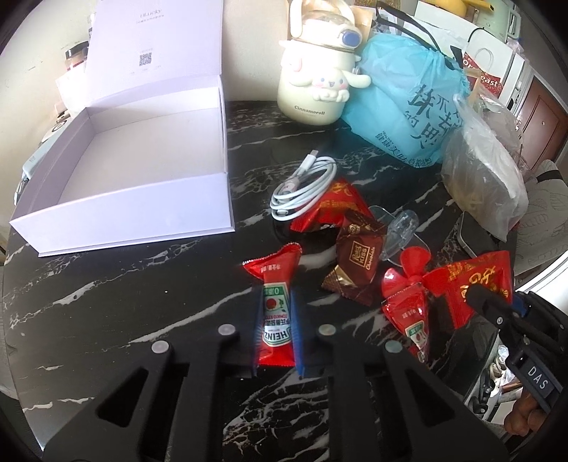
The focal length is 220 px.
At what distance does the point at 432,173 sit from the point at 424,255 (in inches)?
8.56

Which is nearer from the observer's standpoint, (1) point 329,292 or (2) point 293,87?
(1) point 329,292

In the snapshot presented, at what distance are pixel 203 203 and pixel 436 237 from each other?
0.764 ft

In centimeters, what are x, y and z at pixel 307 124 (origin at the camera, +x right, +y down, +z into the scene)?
(4.3, -14.3, 27.5)

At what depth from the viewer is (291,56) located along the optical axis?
0.662 ft

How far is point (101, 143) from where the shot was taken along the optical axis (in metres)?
0.224

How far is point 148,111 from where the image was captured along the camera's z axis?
0.251 meters

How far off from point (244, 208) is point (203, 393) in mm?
154

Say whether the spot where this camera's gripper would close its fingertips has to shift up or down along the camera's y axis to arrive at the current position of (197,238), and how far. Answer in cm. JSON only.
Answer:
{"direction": "up", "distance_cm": 2.7}

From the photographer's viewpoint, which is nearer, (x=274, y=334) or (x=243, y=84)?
(x=274, y=334)

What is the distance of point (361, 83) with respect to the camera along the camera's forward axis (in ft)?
0.671

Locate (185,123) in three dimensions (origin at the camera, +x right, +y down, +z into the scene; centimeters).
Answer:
(-12.4, -14.3, 25.4)

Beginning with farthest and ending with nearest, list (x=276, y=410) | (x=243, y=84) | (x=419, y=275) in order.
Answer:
1. (x=243, y=84)
2. (x=419, y=275)
3. (x=276, y=410)

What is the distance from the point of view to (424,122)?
19.1cm

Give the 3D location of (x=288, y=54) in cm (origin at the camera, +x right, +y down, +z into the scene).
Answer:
(1.4, -21.4, 20.7)

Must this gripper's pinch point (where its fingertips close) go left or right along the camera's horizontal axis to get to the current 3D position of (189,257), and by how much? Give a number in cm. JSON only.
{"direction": "left", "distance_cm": 6.6}

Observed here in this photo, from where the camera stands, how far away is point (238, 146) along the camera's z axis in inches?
9.31

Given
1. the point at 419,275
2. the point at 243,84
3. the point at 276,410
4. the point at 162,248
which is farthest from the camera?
the point at 243,84

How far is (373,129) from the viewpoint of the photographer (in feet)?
0.835

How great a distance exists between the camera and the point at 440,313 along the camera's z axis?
0.476 feet

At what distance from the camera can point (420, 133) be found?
0.203m

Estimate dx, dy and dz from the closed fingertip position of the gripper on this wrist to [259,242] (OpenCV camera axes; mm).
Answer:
(-13, -24, 38)

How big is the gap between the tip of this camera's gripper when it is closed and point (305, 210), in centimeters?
5.8

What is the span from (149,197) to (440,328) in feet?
0.820

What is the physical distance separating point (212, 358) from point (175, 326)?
0.080 metres

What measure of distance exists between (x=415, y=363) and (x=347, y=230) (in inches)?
4.70

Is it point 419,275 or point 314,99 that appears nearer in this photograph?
point 419,275
